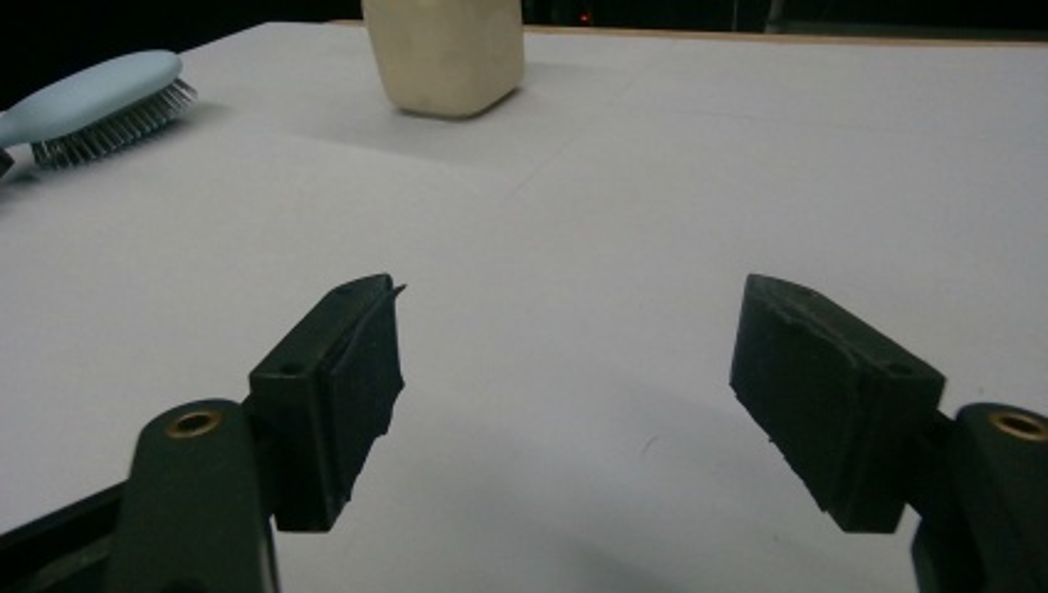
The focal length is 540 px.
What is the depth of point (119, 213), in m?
0.29
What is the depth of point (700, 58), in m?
0.40
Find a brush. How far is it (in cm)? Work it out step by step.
Pixel: (107, 105)
Edge pixels: (75, 76), (106, 154)
Size in pixels = √((106 - 75)² + (154 - 76)²) = 84 px
Actual size ≈ 5.9 cm
Distance = focal length · actual size / size in pixels = 540 · 5.9 / 84 = 37.9 cm
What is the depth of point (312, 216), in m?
0.27
